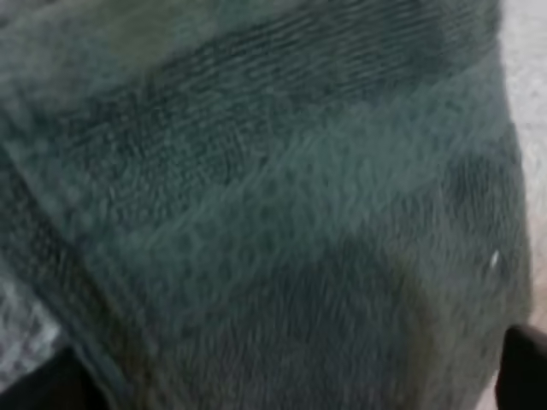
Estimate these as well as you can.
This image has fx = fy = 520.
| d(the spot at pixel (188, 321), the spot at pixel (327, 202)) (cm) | 4.0 |
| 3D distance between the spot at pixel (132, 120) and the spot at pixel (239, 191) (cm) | 2.5 |
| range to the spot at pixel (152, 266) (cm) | 9.8 |
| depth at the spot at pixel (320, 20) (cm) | 11.8 |
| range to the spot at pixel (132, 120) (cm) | 9.8 |
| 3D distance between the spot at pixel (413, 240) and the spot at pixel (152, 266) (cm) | 6.5 |
